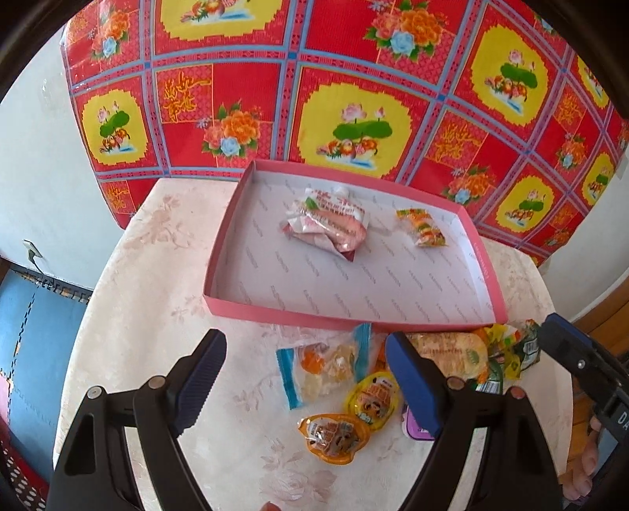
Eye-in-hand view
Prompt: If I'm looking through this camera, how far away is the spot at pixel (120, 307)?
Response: 6.1 inches.

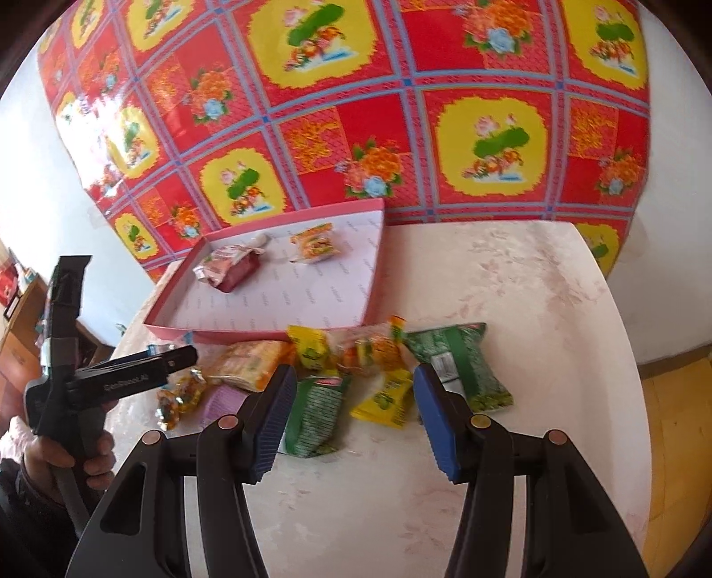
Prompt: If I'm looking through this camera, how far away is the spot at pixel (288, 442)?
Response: 5.6 inches.

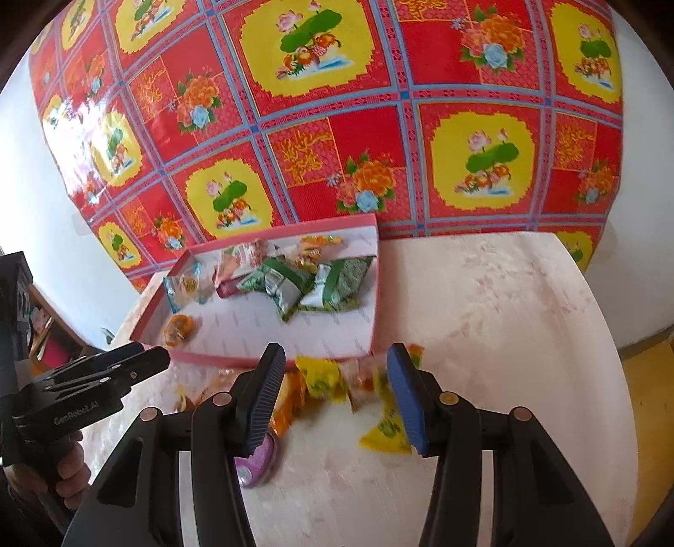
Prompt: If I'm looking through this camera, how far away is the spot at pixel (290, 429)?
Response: 6.3 inches.

